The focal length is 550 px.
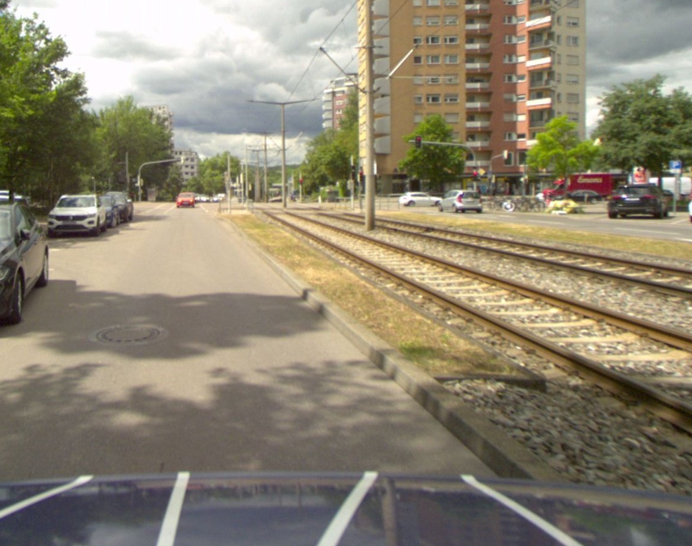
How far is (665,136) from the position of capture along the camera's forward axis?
1662 inches

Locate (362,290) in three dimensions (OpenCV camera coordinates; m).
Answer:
(0.14, 0.23, 8.63)

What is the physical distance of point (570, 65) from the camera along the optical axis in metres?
88.9

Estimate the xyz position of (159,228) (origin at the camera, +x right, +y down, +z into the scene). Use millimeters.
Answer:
(-8236, -1840, 23340)

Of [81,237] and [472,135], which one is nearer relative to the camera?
[81,237]

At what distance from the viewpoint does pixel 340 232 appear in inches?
840

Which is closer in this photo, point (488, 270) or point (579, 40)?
point (488, 270)

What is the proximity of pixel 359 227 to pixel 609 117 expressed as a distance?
28.8m

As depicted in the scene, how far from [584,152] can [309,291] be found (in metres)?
33.7

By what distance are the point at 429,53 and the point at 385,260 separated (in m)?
74.9

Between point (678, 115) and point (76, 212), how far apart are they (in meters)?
40.1

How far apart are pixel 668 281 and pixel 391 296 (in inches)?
240

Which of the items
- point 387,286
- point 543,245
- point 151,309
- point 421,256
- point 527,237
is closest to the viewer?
point 151,309

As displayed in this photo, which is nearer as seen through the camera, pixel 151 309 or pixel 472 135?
pixel 151 309

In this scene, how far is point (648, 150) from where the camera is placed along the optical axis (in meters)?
43.1

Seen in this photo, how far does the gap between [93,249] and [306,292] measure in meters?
9.20

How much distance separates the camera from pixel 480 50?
277 feet

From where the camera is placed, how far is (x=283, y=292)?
862 centimetres

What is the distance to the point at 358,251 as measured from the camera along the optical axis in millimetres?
15754

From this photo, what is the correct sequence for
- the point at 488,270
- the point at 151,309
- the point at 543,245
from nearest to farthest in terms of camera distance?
the point at 151,309
the point at 488,270
the point at 543,245

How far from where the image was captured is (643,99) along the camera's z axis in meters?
42.4

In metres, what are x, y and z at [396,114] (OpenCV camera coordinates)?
(6.41, -22.60, 81.97)

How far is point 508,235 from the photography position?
19.3 meters
